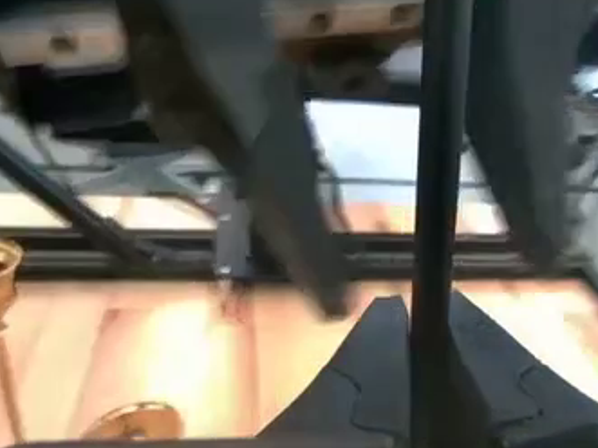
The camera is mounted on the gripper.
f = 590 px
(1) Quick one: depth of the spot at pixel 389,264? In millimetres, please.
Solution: It's about 647 mm away.
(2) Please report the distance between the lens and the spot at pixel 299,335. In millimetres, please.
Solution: Roughly 554 mm.
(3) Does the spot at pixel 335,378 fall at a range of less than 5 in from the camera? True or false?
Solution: True
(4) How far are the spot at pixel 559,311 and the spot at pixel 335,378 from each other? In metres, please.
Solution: I'd say 0.612 m.
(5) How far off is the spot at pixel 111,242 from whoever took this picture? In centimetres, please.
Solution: 59.0 cm from the camera.
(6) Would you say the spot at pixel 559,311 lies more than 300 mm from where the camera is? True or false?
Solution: True
